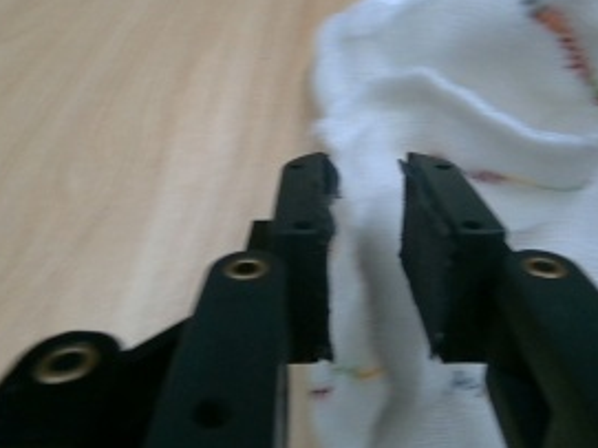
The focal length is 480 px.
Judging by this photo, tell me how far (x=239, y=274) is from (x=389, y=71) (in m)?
0.133

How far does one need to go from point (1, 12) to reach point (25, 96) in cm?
6.2

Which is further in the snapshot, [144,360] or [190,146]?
[190,146]

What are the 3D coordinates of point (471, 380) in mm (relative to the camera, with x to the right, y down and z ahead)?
(45, 40, 122)

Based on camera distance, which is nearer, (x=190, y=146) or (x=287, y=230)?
(x=287, y=230)

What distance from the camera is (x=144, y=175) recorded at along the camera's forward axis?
0.182 m

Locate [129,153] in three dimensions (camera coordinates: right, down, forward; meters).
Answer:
(-0.065, -0.027, 0.187)

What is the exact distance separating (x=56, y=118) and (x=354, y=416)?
165 millimetres

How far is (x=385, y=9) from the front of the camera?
198 mm

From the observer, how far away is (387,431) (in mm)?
119

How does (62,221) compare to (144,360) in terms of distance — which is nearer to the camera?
(144,360)

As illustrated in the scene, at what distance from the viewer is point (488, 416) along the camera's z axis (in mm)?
116

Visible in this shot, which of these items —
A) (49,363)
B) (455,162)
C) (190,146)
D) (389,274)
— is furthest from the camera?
(190,146)

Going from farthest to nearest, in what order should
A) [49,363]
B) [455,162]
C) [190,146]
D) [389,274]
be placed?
[190,146], [455,162], [389,274], [49,363]

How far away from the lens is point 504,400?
7.3 centimetres

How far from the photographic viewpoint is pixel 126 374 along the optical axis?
6.7cm

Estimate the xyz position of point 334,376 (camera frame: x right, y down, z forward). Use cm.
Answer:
(1.0, 4.1, 12.9)

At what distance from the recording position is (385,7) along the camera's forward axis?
0.199m

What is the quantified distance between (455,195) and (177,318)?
0.100 m

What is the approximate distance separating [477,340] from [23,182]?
0.570 ft

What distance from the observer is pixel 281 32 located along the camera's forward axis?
20.9 centimetres

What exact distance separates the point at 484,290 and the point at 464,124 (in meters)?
0.102

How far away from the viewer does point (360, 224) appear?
0.156 metres
